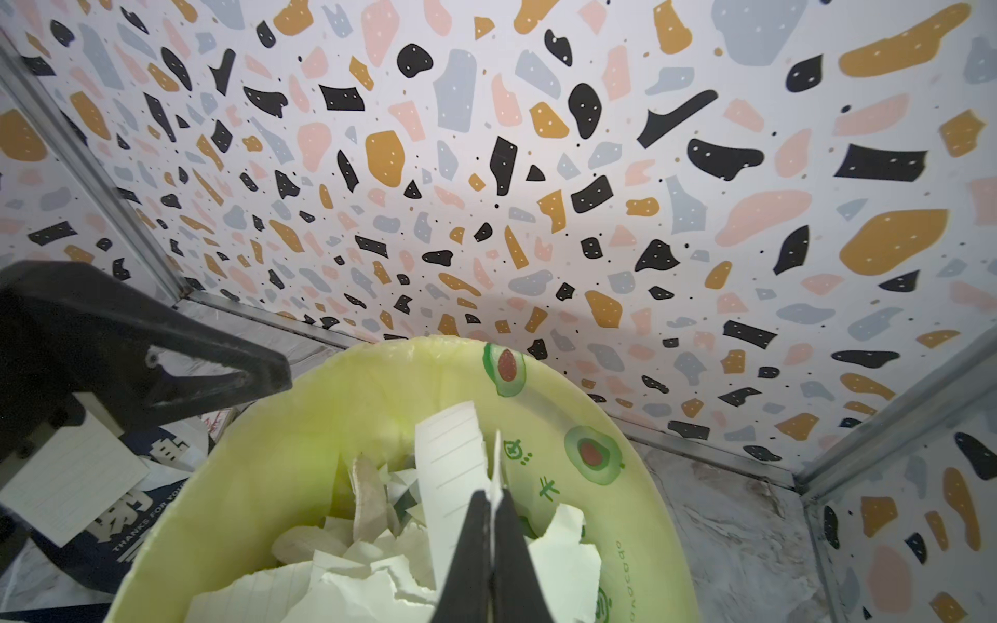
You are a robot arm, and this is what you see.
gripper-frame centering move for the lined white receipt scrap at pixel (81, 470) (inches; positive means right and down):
(-14, 7)
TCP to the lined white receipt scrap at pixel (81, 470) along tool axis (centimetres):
15
